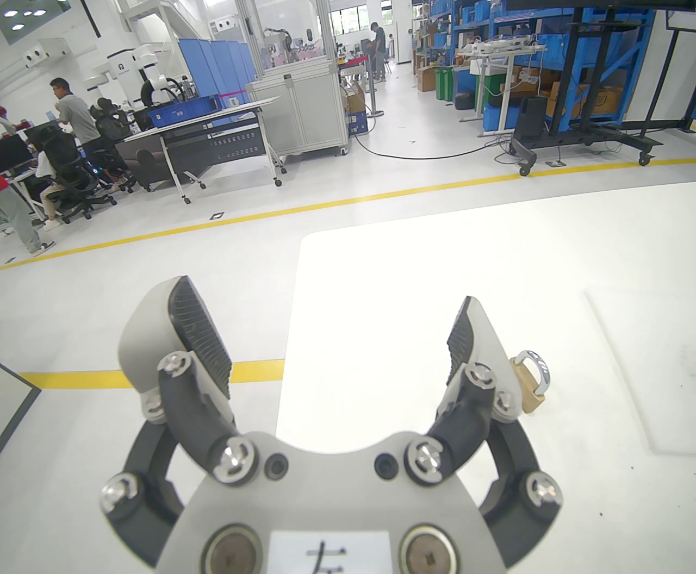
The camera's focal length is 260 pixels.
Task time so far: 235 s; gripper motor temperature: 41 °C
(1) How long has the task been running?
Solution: 235 seconds
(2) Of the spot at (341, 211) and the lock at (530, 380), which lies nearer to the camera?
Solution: lock at (530, 380)
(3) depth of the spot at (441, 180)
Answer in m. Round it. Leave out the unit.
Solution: 2.2
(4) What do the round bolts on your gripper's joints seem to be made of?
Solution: Metal
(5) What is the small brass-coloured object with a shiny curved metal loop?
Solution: A padlock
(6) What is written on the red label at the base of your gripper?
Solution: The label is white, not red, and it has a handwritten Chinese character, 左, on it.
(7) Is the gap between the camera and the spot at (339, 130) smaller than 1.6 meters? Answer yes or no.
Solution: no
